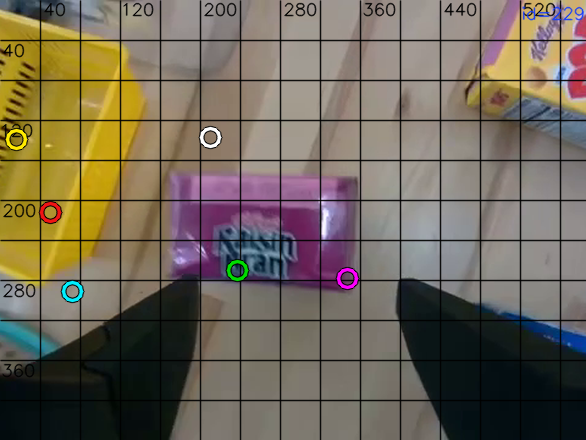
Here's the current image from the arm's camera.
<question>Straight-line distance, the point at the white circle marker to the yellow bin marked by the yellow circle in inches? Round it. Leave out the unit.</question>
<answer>6</answer>
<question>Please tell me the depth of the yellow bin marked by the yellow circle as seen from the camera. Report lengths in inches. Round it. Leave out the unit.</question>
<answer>11</answer>
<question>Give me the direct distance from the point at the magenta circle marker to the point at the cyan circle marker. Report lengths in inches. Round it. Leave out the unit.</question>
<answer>9</answer>
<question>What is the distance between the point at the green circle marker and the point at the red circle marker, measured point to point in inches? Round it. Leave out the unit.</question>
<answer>8</answer>
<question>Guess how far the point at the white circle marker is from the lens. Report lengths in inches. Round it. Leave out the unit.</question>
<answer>11</answer>
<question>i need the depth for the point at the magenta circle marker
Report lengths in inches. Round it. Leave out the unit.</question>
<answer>6</answer>
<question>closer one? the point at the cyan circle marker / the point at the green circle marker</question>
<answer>point at the green circle marker</answer>
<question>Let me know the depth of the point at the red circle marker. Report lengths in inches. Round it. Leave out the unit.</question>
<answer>11</answer>
